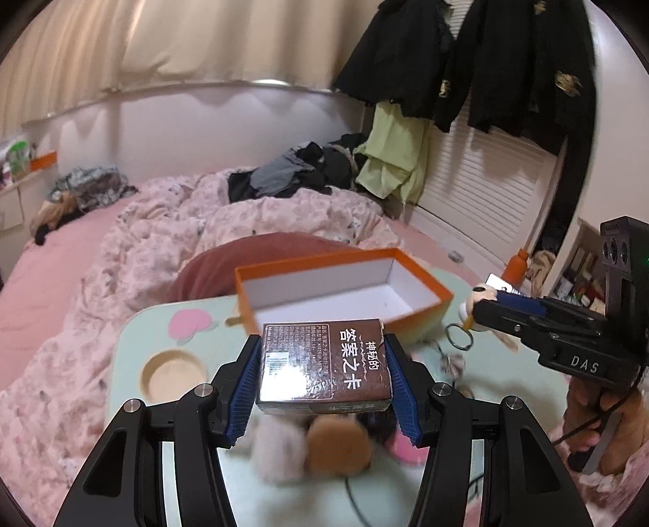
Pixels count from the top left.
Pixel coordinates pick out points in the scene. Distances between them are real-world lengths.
Between point (487, 250) and point (325, 144), the distance is 976 millimeters.
The depth of point (357, 251) is 351 millimeters.
Straight-line distance, point (256, 153) to point (530, 290): 1331 millimeters.
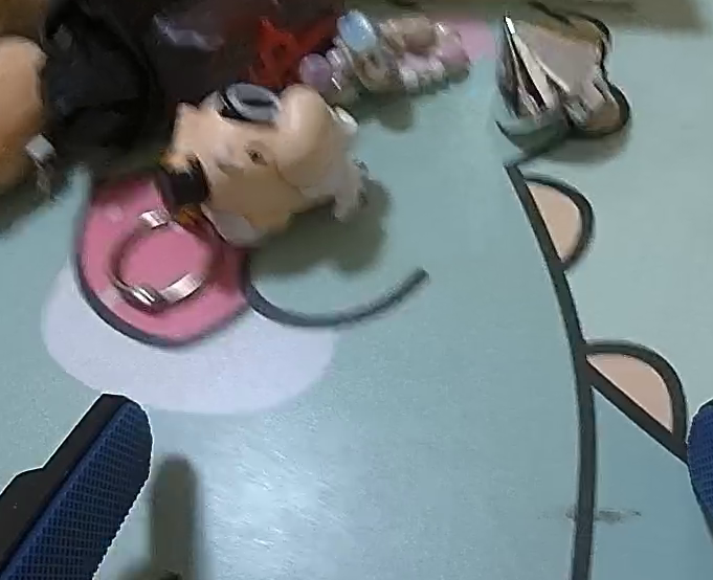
Between point (328, 133) and point (171, 40), the distance is 54 millimeters.
The depth of point (491, 3) is 206 millimeters.
Straight-line distance, point (602, 346) to point (475, 355): 28 millimeters.
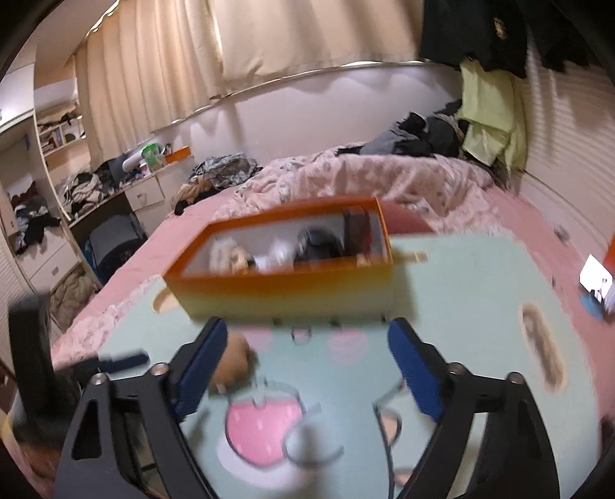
Between point (424, 251) and point (358, 303), the distance is 113 millimeters.
The depth of point (239, 101) is 1034 millimeters.
Straight-line distance, point (305, 106) to point (138, 139): 1080 millimeters.
